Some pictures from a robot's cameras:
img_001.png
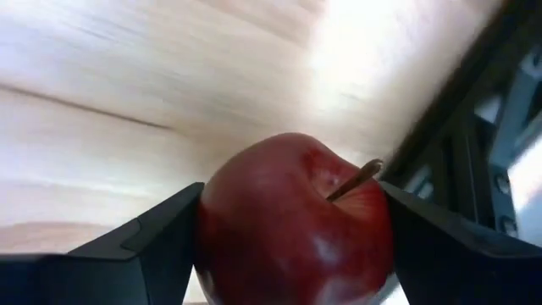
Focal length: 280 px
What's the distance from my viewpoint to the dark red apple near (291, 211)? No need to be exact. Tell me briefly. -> Depth: 3 in.
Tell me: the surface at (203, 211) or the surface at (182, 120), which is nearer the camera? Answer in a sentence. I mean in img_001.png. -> The surface at (203, 211) sits closer.
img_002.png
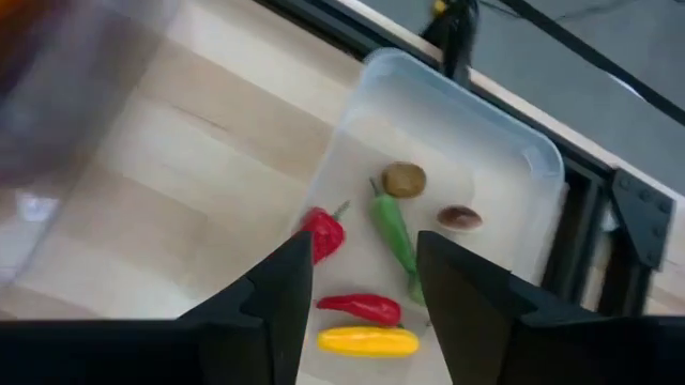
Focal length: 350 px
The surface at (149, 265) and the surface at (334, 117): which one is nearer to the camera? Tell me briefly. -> The surface at (149, 265), it seems.
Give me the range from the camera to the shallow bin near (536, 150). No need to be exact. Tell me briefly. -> Maybe 8 in.
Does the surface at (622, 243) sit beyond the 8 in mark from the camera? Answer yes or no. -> Yes.
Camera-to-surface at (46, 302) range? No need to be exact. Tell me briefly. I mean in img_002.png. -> Estimated at 7 in.
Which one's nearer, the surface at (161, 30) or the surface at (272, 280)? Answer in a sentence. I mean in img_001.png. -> The surface at (272, 280) is nearer the lens.
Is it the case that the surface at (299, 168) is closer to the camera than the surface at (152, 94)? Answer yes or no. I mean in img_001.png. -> Yes.
